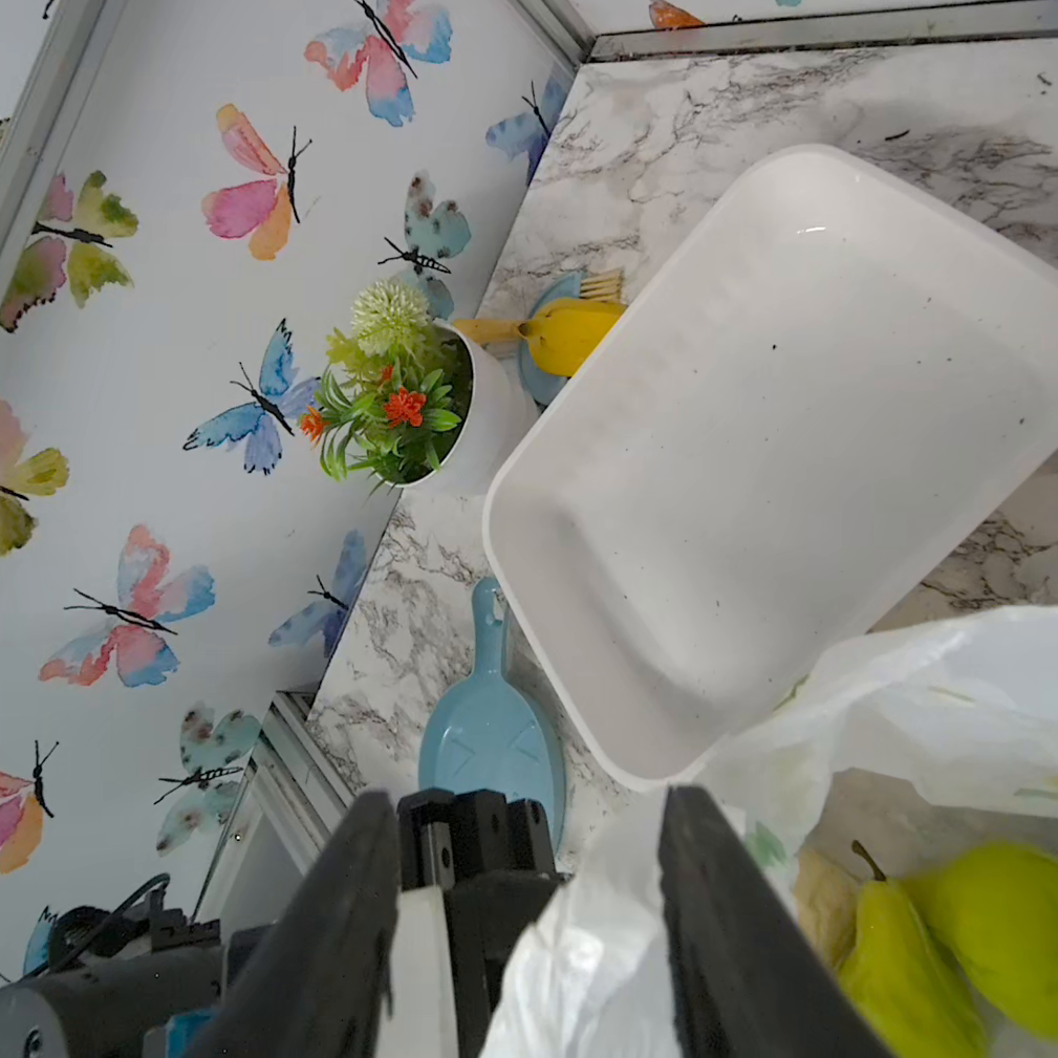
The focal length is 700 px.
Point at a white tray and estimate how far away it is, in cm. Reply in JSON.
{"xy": [850, 365], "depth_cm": 46.3}
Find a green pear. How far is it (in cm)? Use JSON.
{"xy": [1018, 915], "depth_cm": 29.9}
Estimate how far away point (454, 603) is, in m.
0.638
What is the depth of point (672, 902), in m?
0.089
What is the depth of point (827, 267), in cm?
48.8
